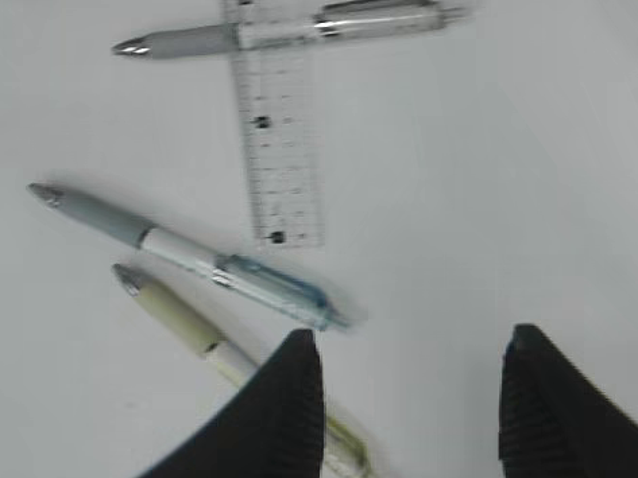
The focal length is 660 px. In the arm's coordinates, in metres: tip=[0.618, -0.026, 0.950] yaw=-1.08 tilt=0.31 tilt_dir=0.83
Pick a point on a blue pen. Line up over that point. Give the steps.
Blue pen: at (184, 255)
Spot straight below the gripper: (439, 216)
Offset right in the image ≈ -0.107 m
Offset up in the image ≈ -0.016 m
Image right, in the arm's axes = (cos(yaw), sin(yaw)) = (cos(-1.08), sin(-1.08)) = (0.471, -0.882)
Image up, in the arm's axes = (-sin(yaw), cos(yaw)) = (0.882, 0.471)
Move = offset right × image right + offset up × image up = -0.107 × (0.471, -0.882) + (-0.016) × (0.882, 0.471) = (-0.065, 0.087) m
New position = tip + move = (0.618, -0.026) + (-0.065, 0.087) = (0.553, 0.061) m
Length of the move = √((-0.065)² + 0.087²) = 0.109 m
Lined up to begin with (within 0.02 m)? 0.109 ≥ 0.02, so no
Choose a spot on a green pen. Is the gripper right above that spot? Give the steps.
Green pen: at (229, 362)
Spot straight below the gripper: (439, 216)
Offset right in the image ≈ -0.088 m
Offset up in the image ≈ -0.062 m
Image right, in the arm's axes = (cos(yaw), sin(yaw)) = (cos(-1.08), sin(-1.08)) = (0.471, -0.882)
Image up, in the arm's axes = (-sin(yaw), cos(yaw)) = (0.882, 0.471)
Move = offset right × image right + offset up × image up = -0.088 × (0.471, -0.882) + (-0.062) × (0.882, 0.471) = (-0.096, 0.048) m
New position = tip + move = (0.618, -0.026) + (-0.096, 0.048) = (0.522, 0.022) m
Length of the move = √((-0.096)² + 0.048²) = 0.107 m
Lined up (within 0.02 m)? 0.107 ≥ 0.02, so no
